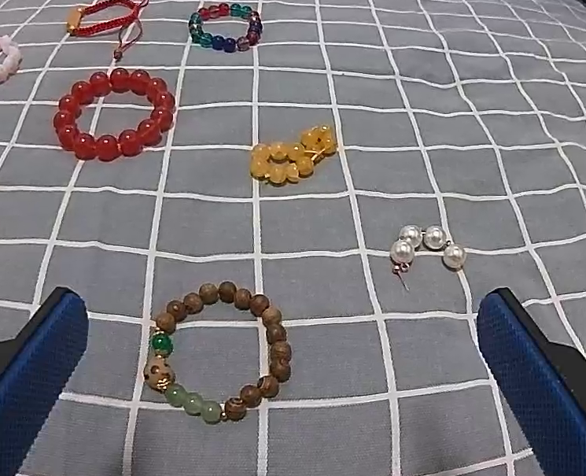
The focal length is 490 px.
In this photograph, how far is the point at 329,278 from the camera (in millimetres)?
219

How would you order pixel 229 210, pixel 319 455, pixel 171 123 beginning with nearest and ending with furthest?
pixel 319 455, pixel 229 210, pixel 171 123

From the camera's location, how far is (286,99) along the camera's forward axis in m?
0.29

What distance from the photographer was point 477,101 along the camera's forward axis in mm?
311

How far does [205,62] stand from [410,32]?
171mm

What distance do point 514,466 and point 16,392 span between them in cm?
17.7

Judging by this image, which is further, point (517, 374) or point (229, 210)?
point (229, 210)

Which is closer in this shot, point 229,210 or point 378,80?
point 229,210

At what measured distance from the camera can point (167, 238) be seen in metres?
0.23

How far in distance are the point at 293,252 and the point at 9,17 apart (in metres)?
0.34

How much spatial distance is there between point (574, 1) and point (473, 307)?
0.51 m

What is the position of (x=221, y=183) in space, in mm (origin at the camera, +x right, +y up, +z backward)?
(-37, 28, -250)

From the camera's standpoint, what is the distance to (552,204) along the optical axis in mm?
256

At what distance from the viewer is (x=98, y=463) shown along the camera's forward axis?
0.16 metres

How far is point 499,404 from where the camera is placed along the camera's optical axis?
0.18m

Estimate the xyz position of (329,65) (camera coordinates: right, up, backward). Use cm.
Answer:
(2.6, 11.9, -32.1)

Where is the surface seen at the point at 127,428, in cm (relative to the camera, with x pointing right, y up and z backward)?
(-6.2, -7.4, -16.8)

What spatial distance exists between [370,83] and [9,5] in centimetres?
33.9

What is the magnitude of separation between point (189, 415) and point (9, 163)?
17.5 cm

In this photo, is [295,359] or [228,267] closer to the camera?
[295,359]

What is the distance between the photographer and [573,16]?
1.413 ft

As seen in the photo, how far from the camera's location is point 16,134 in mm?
254

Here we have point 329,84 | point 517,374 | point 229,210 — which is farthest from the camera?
point 329,84
